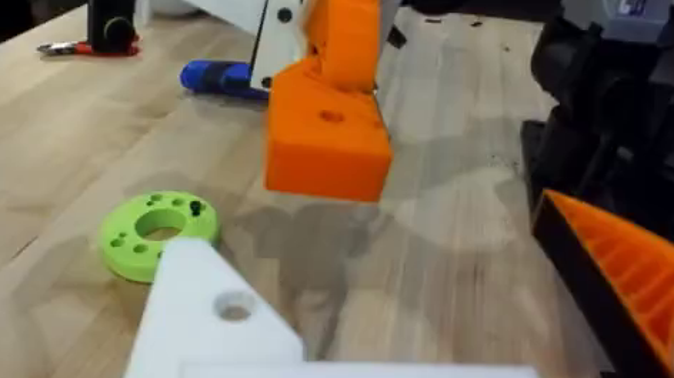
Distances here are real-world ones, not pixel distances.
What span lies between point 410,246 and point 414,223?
30 millimetres

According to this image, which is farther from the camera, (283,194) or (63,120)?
(63,120)

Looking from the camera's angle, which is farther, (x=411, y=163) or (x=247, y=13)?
(x=411, y=163)

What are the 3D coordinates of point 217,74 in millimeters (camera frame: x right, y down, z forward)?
(-138, -132, 589)

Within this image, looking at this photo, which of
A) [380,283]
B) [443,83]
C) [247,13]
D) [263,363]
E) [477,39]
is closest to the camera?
[263,363]

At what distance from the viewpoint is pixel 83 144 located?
505 millimetres

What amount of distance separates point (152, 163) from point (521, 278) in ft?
1.11

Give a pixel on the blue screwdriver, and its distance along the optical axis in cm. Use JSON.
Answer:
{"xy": [220, 77], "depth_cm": 58.8}

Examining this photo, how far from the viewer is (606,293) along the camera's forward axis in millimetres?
167

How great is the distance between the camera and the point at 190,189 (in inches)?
18.12

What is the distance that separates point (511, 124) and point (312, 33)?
0.43m

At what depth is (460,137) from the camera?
0.57 meters

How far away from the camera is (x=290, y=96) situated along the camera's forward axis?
176mm

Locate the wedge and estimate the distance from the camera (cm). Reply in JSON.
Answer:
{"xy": [329, 130], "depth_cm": 16.1}

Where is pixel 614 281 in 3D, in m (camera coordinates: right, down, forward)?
(0.085, 0.028, 0.167)

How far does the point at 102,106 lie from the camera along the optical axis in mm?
570

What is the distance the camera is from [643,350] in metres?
0.17

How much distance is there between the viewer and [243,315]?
0.451 feet

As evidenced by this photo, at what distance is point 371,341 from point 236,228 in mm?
146
